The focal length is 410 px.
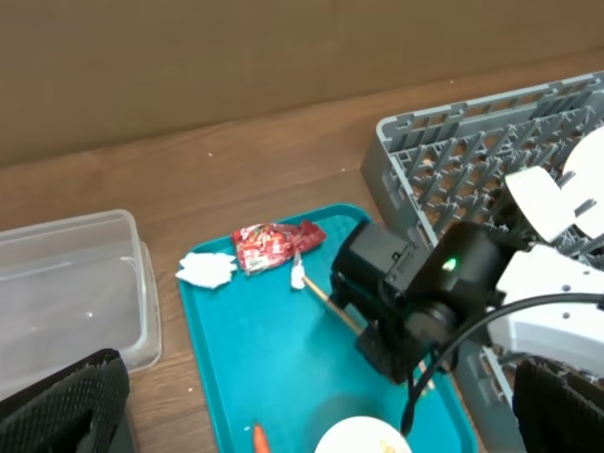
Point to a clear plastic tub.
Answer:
[33,290]

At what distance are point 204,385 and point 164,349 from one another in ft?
0.257

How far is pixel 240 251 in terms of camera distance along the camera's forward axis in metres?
0.601

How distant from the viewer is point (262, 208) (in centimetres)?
66.0

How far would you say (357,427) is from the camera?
0.490 m

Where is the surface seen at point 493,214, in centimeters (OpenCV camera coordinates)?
(31.2, -1.9, 64.8)

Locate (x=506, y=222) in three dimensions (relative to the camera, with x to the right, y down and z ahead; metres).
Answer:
(0.328, -0.007, 0.639)

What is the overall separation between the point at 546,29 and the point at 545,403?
3.043 ft

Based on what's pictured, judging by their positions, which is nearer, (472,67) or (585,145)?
(585,145)

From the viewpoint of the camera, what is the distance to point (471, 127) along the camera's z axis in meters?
0.695

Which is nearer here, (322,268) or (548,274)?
(548,274)

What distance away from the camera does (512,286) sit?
26.1 cm

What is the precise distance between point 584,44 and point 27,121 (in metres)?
1.081

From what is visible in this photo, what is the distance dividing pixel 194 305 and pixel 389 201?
1.062 feet

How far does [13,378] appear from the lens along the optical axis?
1.742ft

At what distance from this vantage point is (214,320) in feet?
1.882

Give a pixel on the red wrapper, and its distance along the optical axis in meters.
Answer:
[277,246], 0.603 meters

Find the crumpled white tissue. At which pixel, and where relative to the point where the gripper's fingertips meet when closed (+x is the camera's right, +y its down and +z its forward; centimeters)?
(205, 267), offset (-13.6, 2.2, 47.7)

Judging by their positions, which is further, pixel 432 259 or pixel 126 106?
pixel 126 106

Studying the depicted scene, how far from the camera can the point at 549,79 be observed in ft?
2.734
